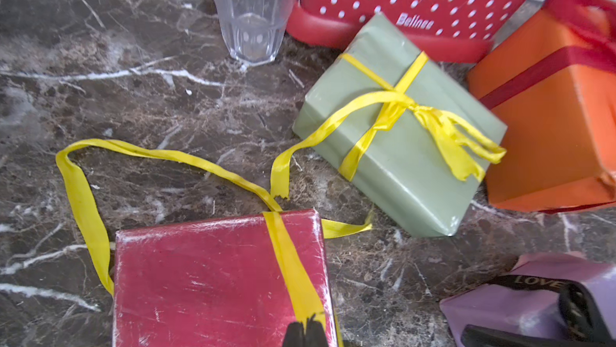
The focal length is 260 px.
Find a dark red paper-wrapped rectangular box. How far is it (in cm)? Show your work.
Pixel: (203, 310)
Edges: (114, 319), (294, 319)
Span in the image = 294 - 114 = 180 px
True span: about 10.3 cm
Distance = focal length * true span / span in the image = 260 * 10.3 / 180 = 14.9 cm
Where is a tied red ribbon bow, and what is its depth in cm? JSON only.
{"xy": [611, 54], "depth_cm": 24.3}
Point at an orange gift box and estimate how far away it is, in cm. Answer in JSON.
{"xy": [577, 82], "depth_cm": 23.4}
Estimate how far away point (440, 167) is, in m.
0.236
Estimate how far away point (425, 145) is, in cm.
23.8
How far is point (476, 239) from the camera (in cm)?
29.8
